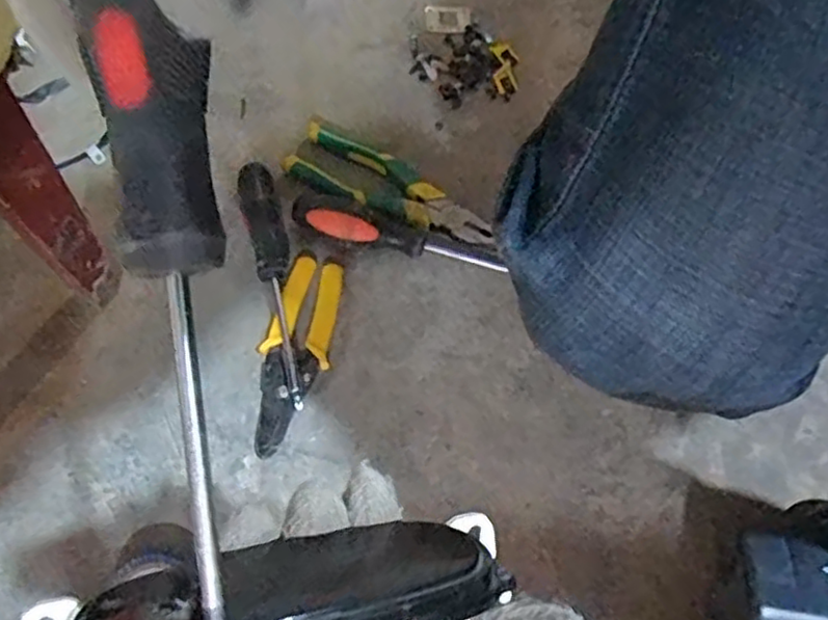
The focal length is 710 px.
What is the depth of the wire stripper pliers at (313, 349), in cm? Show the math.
Edges: (305, 250), (265, 459)
Physical span parallel to the image plane ≈ 16.5 cm
Span in the image = √((305 - 265)² + (459 - 250)²) = 213 px
Distance = focal length × physical span / span in the image = 710 × 16.5 / 213 = 55.0 cm
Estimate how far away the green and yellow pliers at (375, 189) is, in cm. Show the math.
Edges: (297, 146), (493, 244)
Physical span parallel to the image plane ≈ 18.9 cm
Span in the image = √((493 - 297)² + (244 - 146)²) = 219 px
Distance = focal length × physical span / span in the image = 710 × 18.9 / 219 = 61.3 cm
